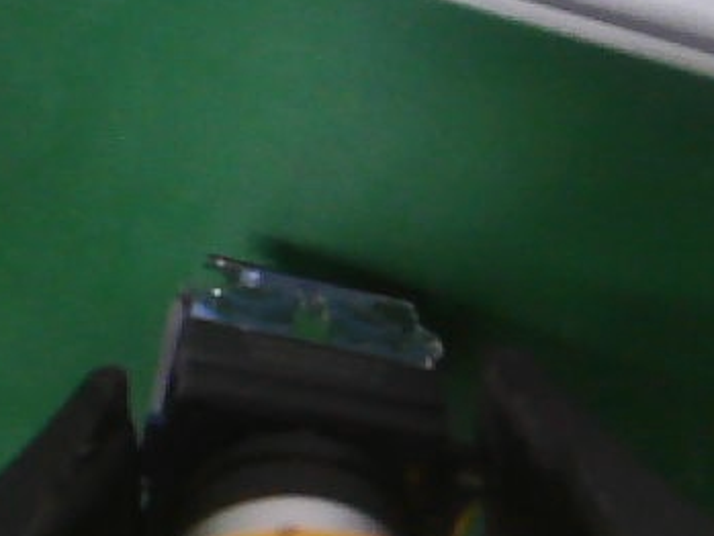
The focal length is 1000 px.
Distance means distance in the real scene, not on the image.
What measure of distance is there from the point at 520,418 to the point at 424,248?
6.0 centimetres

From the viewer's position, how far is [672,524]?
0.083 metres

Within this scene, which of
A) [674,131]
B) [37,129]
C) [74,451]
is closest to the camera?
[74,451]

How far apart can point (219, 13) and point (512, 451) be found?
9.1 cm

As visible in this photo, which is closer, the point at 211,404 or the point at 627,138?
the point at 211,404

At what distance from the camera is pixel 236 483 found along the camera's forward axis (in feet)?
0.324

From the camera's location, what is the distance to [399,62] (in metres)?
0.150

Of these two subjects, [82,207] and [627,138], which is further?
[82,207]

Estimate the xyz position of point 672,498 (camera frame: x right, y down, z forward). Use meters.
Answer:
(0.025, 0.018, 0.087)

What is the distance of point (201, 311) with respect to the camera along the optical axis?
0.377ft

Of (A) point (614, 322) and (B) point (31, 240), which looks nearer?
(A) point (614, 322)

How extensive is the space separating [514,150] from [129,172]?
0.064 m

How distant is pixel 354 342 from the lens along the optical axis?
4.60 inches

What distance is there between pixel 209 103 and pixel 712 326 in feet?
0.270

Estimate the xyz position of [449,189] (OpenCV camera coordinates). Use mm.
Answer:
(14, -12, 153)

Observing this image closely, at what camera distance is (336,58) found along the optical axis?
6.00 inches

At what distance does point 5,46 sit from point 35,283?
0.042m

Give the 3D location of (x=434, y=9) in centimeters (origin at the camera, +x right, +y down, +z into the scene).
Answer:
(1.1, -3.8, 14.6)

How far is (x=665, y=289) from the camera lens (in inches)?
5.81

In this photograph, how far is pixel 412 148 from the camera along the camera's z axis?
0.503 ft

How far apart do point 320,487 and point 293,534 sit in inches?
0.50

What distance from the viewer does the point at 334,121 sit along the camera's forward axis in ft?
0.510

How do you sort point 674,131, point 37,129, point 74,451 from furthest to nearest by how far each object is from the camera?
1. point 37,129
2. point 674,131
3. point 74,451
